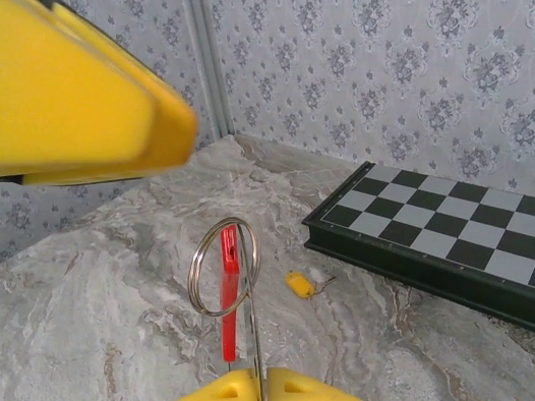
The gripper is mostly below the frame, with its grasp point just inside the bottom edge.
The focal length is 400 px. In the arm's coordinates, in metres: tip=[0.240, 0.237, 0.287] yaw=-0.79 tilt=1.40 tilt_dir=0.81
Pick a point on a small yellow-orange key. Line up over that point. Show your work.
Small yellow-orange key: pixel (301, 285)
Where the gripper would land: below the picture
Gap right in the picture ≈ 0.016 m
Gap up in the picture ≈ 0.310 m
Picture right, in the arm's axes = (cos(yaw), sin(yaw)) = (cos(-0.79), sin(-0.79)) = (0.704, -0.710)
Picture up, in the arm's axes = (-sin(yaw), cos(yaw)) = (0.710, 0.704)
Move = gap right × picture right + gap up × picture up = 0.016 × (0.704, -0.710) + 0.310 × (0.710, 0.704) = (0.231, 0.207) m
Target = tip + move = (0.240, 0.237) + (0.231, 0.207) = (0.471, 0.444) m
Length of the move = √(0.231² + 0.207²) = 0.310 m
Already lined up (within 0.02 m)? 0.310 ≥ 0.02, so no
